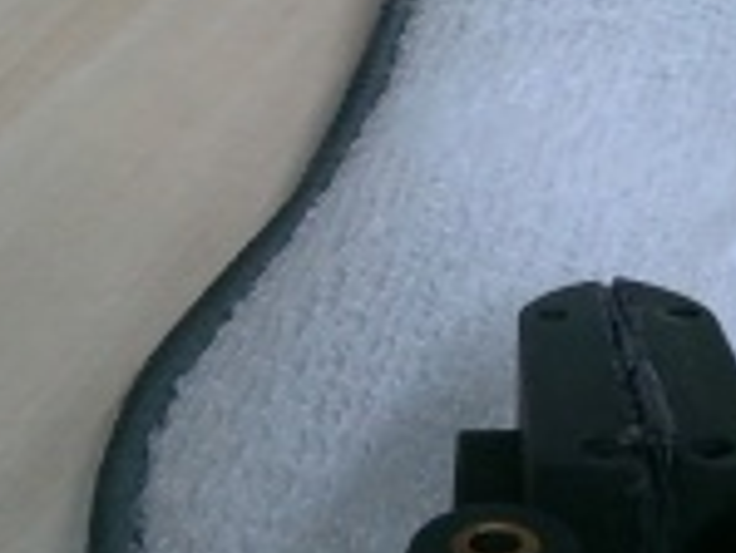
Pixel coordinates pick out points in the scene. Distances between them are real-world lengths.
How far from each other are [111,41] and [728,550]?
116 mm

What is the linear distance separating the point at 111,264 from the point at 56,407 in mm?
20

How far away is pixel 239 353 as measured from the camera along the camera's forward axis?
13.2 centimetres

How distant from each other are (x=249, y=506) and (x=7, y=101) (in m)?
0.07

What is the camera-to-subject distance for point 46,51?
15.6 cm

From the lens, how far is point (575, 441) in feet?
0.26

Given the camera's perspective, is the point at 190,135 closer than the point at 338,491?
No

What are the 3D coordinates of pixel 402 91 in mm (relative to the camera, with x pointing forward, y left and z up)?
(153, -5, 26)

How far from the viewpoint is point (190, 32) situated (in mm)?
159

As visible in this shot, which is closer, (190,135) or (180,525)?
(180,525)

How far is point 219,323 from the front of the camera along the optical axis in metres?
0.14

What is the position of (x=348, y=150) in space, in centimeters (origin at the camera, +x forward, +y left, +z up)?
(14.9, 0.2, 1.7)

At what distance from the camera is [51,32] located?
15.7 centimetres

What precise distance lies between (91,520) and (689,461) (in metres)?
0.07

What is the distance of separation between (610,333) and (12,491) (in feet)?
0.23

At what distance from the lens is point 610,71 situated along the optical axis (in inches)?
6.12

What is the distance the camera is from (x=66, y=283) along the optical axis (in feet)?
0.45

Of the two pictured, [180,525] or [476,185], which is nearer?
[180,525]

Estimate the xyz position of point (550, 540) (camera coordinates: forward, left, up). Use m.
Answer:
(0.070, -0.012, -0.018)

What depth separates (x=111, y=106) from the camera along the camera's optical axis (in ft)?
0.50

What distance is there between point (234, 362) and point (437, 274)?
0.03 m
